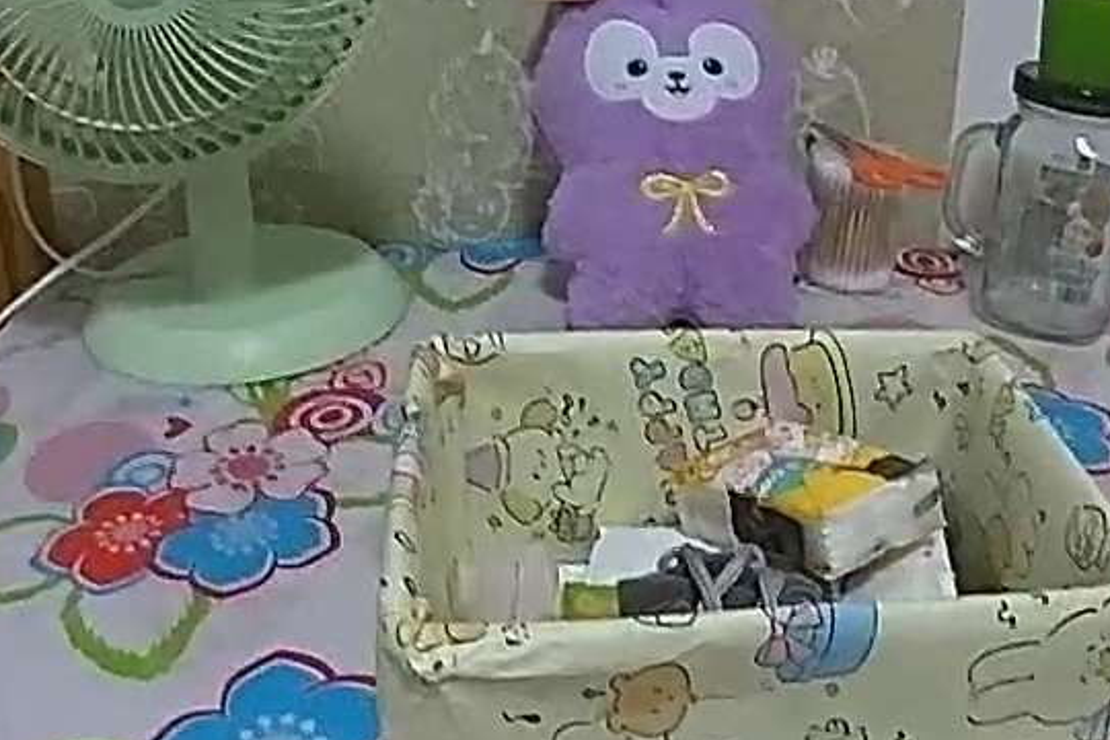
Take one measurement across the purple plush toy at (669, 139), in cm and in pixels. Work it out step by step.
Real span ≈ 13.4 cm
Opposite edges: (545, 149), (797, 130)
Apparent span = √((797 - 545)² + (149 - 130)²) = 253 px
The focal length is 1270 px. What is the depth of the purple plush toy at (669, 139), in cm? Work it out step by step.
Depth = focal length × real span / apparent span = 1270 × 13.4 / 253 = 67.3 cm
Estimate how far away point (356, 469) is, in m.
0.53
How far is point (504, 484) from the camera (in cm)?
43.6
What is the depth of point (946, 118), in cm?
76.1
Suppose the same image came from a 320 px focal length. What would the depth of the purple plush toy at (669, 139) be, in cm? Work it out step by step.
Depth = focal length × real span / apparent span = 320 × 13.4 / 253 = 16.9 cm
